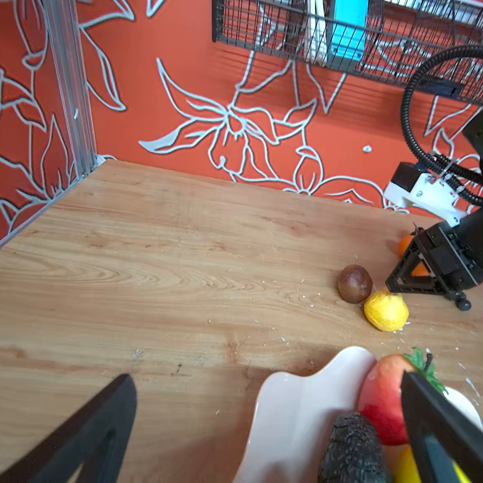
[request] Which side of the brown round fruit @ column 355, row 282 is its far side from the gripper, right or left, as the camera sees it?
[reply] right
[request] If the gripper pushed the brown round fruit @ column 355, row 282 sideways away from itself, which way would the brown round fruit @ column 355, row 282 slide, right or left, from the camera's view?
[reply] right
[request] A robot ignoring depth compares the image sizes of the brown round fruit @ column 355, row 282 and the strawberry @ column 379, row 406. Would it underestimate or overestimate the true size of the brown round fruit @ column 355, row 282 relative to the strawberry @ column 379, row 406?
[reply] underestimate
